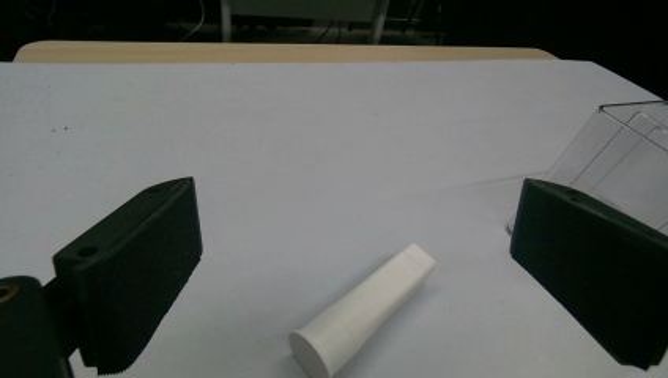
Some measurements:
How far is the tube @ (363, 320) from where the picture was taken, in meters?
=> ~0.159 m
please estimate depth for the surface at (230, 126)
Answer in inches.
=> ~11.2 in
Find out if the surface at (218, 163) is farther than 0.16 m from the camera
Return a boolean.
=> true
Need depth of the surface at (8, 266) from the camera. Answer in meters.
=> ~0.171 m
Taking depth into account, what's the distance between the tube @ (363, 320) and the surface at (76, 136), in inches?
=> ~9.4 in
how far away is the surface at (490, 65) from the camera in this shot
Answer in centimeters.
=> ~49.1 cm
